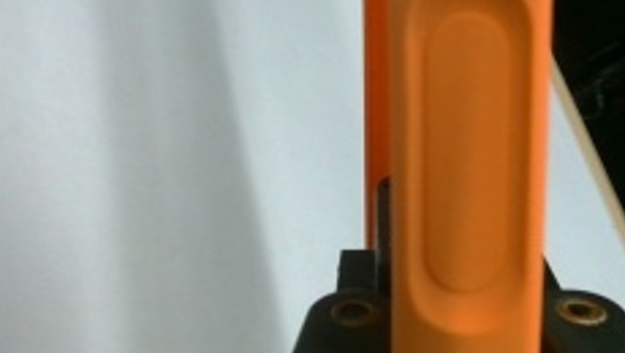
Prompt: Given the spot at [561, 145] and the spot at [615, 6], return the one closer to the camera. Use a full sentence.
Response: Between the spot at [615, 6] and the spot at [561, 145], the nearer to the camera turns out to be the spot at [561, 145].

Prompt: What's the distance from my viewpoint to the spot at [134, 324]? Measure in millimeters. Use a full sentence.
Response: The range from the camera to the spot at [134, 324] is 164 mm.

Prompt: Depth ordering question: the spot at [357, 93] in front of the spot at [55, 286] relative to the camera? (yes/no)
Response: No.

